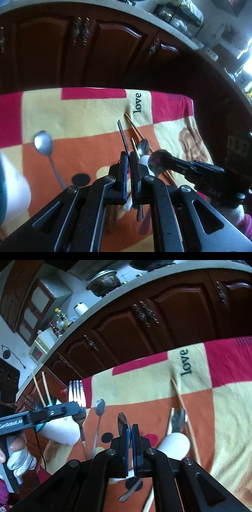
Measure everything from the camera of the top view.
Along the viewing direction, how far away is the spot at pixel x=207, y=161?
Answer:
35 centimeters.
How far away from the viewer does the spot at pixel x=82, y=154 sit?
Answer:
23 centimeters.
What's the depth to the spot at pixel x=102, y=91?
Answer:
27 centimeters.
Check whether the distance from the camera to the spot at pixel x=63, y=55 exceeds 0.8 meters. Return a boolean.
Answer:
False
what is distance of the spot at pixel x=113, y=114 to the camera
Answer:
29 centimeters.
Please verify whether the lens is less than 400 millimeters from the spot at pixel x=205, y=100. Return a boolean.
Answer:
False
